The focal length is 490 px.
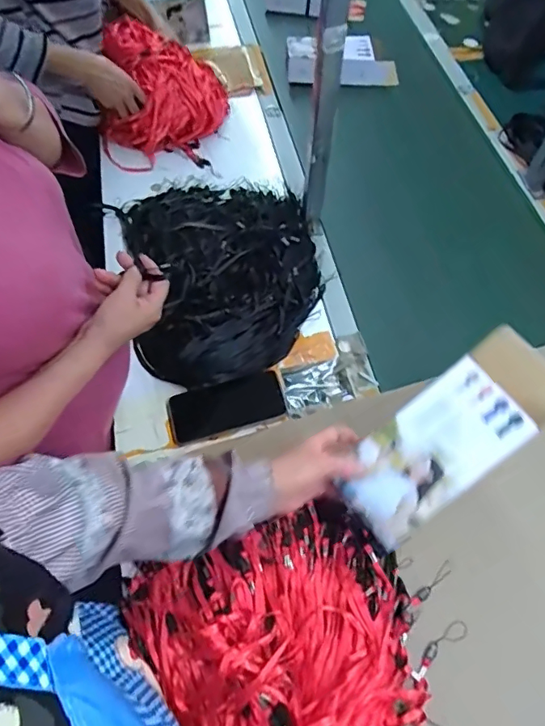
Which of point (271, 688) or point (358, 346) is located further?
point (358, 346)

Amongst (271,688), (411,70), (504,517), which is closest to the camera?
(271,688)

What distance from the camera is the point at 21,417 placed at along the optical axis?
48.7cm

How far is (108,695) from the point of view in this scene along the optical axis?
280 millimetres

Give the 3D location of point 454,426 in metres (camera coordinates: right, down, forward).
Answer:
(0.186, 0.065, 0.502)

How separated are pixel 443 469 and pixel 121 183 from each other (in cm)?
77.9

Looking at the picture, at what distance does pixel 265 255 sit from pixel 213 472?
42.0 centimetres

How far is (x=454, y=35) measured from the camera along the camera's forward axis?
1.231 m

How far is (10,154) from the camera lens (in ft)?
1.633

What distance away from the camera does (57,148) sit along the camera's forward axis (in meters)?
0.573

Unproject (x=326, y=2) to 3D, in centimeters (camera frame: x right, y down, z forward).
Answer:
(6.5, -43.4, 59.2)

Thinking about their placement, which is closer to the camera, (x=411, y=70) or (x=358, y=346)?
(x=358, y=346)

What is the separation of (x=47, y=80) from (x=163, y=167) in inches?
9.26

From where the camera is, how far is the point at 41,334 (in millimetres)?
500

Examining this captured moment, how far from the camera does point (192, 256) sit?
2.550 ft

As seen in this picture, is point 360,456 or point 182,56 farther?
point 182,56

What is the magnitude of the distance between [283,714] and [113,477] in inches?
11.56

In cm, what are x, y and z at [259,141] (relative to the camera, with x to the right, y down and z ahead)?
(-2.9, -51.9, 115.1)

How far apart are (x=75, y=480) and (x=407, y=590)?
1.322 ft

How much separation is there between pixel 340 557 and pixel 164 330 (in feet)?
1.315

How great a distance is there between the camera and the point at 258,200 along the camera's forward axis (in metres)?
0.893

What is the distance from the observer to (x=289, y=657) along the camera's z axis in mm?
501

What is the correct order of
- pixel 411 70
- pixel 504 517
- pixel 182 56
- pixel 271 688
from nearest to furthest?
1. pixel 271 688
2. pixel 504 517
3. pixel 182 56
4. pixel 411 70
